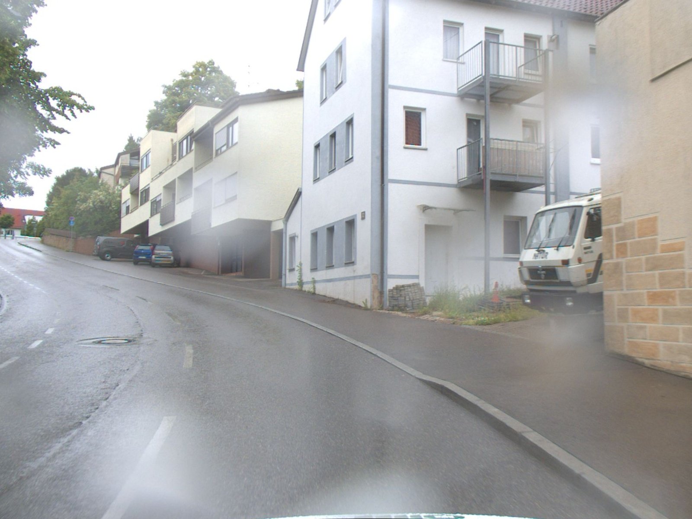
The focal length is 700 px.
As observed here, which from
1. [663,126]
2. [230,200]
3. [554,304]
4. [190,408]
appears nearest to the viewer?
[190,408]

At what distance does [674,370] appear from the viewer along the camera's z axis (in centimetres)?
833

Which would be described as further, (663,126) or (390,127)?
(390,127)

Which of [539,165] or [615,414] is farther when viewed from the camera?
[539,165]

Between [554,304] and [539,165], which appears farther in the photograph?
[539,165]

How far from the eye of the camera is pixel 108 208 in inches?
2734

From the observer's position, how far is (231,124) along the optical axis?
36.2 metres

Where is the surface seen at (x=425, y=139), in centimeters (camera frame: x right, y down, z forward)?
(229, -326, 1993)

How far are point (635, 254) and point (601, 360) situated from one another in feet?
5.37

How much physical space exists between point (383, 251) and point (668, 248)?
11.1 meters

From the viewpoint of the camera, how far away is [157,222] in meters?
51.7

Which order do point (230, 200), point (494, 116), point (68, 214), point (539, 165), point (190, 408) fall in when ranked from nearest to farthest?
point (190, 408) < point (539, 165) < point (494, 116) < point (230, 200) < point (68, 214)

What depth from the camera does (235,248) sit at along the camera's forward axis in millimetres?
43114

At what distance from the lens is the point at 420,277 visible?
769 inches

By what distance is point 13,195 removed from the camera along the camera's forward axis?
22.0 meters

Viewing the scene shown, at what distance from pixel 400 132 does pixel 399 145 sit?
1.22 ft

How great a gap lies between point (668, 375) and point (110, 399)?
21.7 feet

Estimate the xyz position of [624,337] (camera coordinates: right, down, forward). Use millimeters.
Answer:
(3791, 1010, 9374)

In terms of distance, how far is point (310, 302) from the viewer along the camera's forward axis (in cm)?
2327

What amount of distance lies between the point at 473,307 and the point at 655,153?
932cm

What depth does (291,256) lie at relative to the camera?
2789cm

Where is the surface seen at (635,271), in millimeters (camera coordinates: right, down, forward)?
(3865, 149, 9180)

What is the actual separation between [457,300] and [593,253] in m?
5.35
